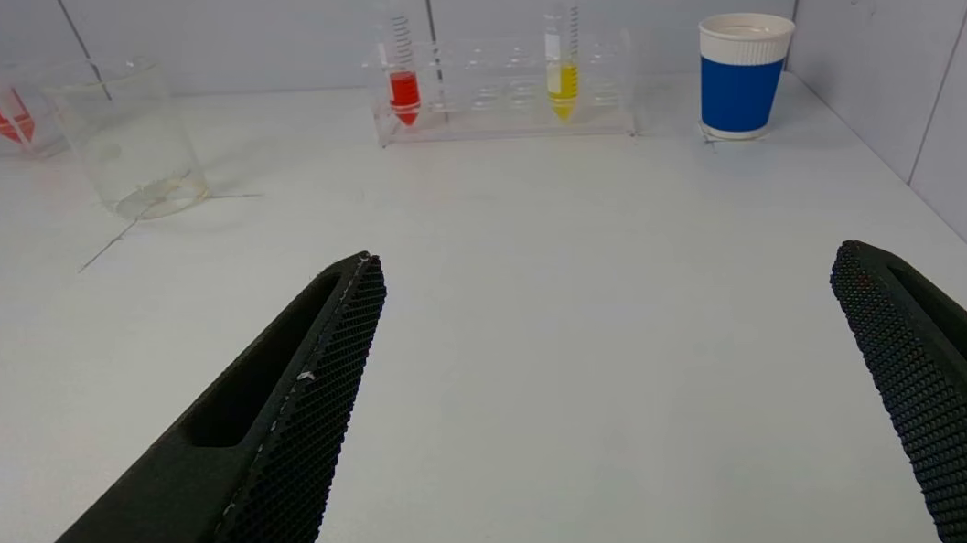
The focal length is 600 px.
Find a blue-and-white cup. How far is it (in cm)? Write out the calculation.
Pixel: (738, 102)
Endpoints: (746, 13), (746, 138)
Apparent size = 138 - 13 = 125 px
Real size ≈ 11.1 cm
Depth = focal length · real size / apparent size = 600 · 11.1 / 125 = 53.3 cm
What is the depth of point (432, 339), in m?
0.332
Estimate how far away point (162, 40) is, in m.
0.669
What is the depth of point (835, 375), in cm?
29.7
